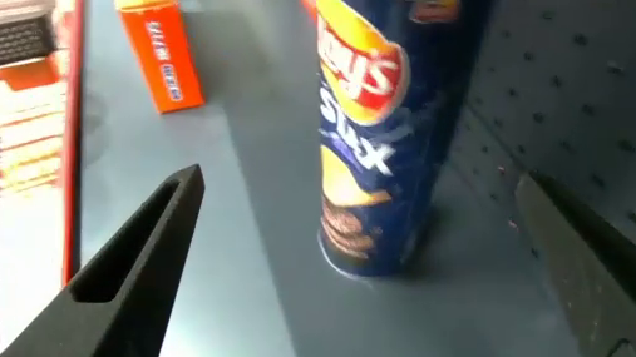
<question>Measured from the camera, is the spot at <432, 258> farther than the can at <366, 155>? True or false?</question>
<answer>True</answer>
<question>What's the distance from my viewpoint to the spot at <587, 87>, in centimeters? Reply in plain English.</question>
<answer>The spot at <587, 87> is at a depth of 20.4 centimetres.</answer>
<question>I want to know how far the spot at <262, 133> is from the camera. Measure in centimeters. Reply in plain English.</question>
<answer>The spot at <262, 133> lies at roughly 36.6 centimetres from the camera.</answer>
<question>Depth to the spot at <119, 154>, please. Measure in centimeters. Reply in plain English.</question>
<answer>The camera's distance to the spot at <119, 154> comes out to 35.3 centimetres.</answer>
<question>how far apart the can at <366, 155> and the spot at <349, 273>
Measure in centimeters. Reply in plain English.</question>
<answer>From the can at <366, 155> to the spot at <349, 273> it is 11.8 centimetres.</answer>
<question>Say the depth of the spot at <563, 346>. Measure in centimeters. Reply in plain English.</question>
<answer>From the lens, the spot at <563, 346> is about 23.3 centimetres away.</answer>
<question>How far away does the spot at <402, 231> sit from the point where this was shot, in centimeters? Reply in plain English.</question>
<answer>The depth of the spot at <402, 231> is 22.6 centimetres.</answer>
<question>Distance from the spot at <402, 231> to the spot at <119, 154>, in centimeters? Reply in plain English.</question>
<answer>A string stretched from the spot at <119, 154> to the spot at <402, 231> would measure 25.2 centimetres.</answer>
